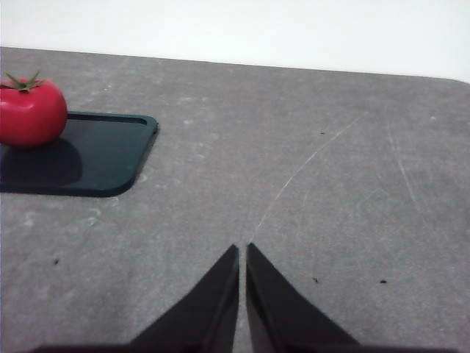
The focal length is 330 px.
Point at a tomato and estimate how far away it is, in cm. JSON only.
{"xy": [31, 112], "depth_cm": 33.4}
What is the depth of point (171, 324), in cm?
7.3
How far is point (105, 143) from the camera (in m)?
0.387
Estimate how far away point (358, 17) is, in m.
0.631
